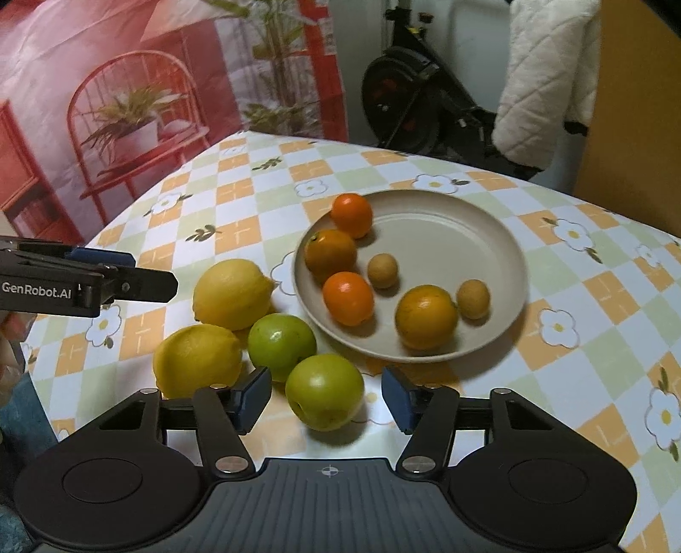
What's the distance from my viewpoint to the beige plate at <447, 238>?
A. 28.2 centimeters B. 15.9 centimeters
A
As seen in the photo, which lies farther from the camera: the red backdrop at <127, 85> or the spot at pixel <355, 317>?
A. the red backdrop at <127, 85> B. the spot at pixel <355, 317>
A
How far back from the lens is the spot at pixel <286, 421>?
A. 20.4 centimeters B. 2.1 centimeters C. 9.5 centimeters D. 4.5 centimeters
A
